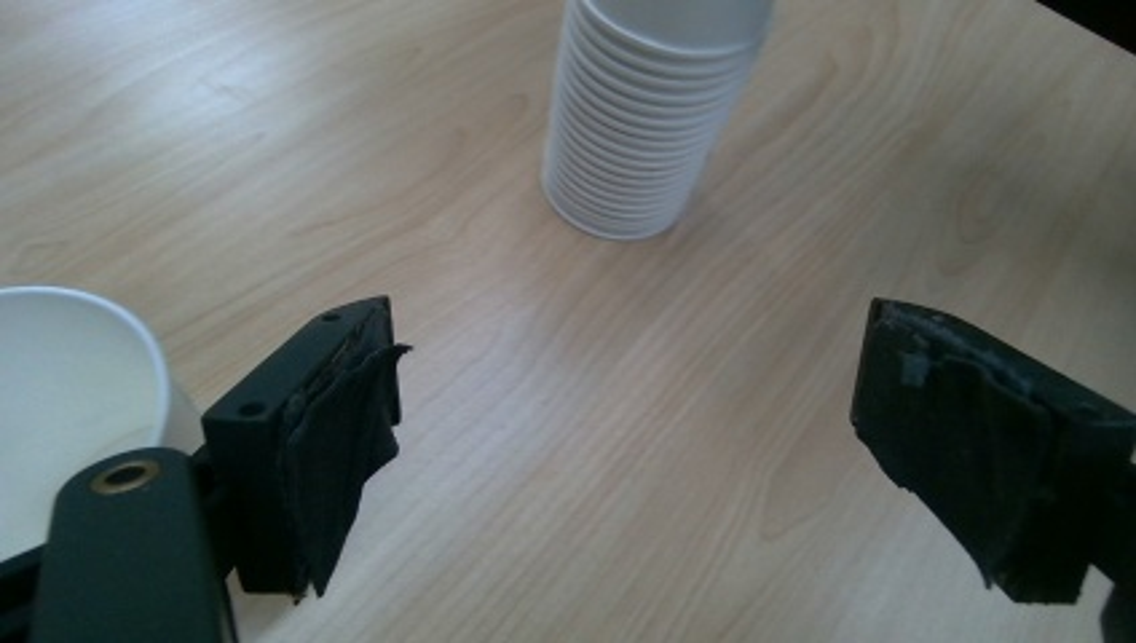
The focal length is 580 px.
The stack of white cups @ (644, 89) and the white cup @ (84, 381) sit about 7.7 in from each other.
